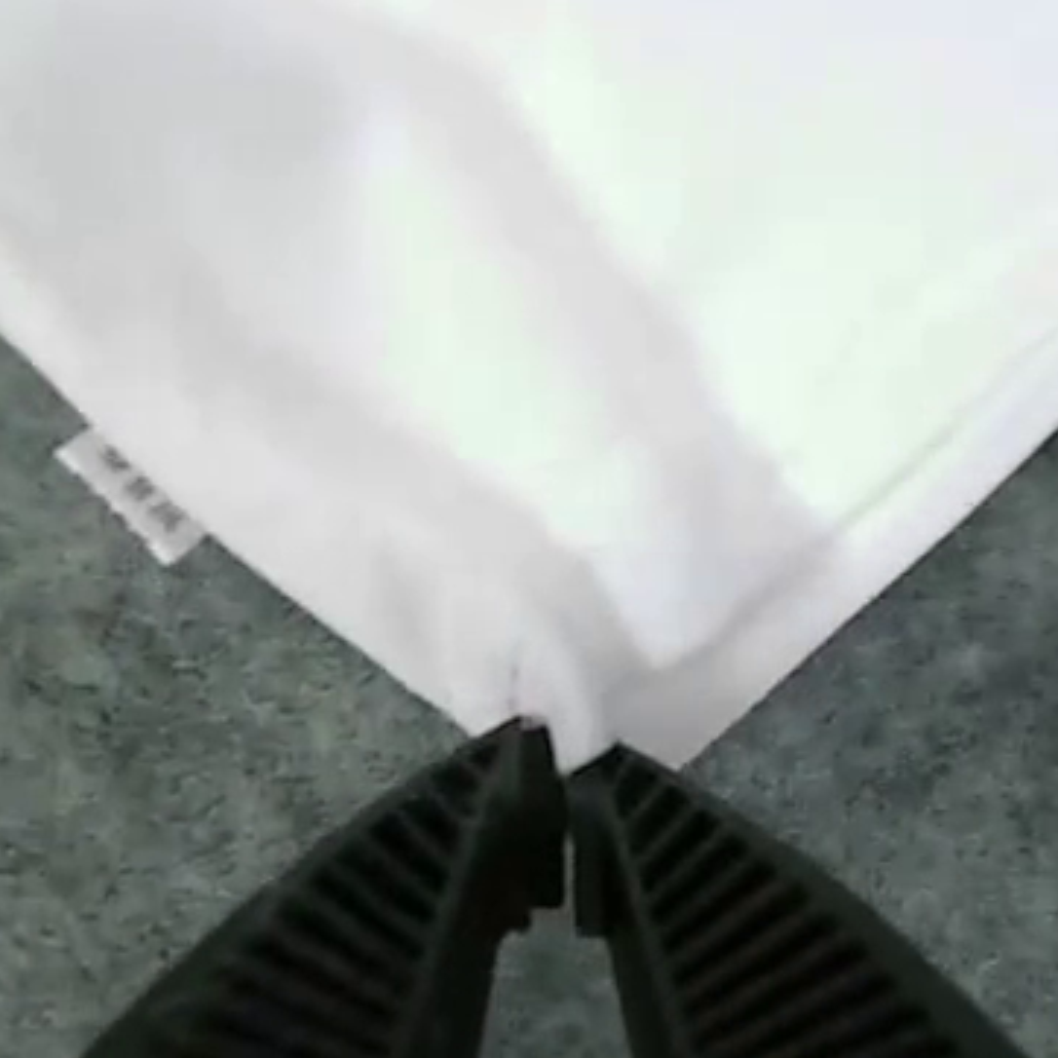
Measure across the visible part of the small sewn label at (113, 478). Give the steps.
Real size ≈ 1.9 cm
Opposite edges: (74, 439), (185, 551)
Size in the image = sqrt((185 - 74)^2 + (551 - 439)^2) = 158 px
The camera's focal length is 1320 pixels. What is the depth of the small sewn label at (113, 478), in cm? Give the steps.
Distance = focal length * real size / size in the image = 1320 * 1.9 / 158 = 15.9 cm
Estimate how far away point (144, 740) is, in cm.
18.7
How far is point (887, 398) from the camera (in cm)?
15.0
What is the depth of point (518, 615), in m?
0.157
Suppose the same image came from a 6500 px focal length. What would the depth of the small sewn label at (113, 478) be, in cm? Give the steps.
Distance = focal length * real size / size in the image = 6500 * 1.9 / 158 = 78.2 cm
